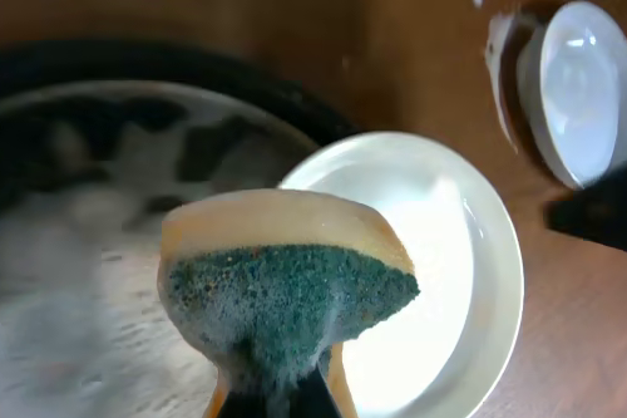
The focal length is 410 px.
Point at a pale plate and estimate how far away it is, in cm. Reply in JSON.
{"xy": [425, 362], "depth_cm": 27.9}
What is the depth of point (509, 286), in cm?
26.7
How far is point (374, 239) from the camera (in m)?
0.089
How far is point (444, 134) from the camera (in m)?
0.321
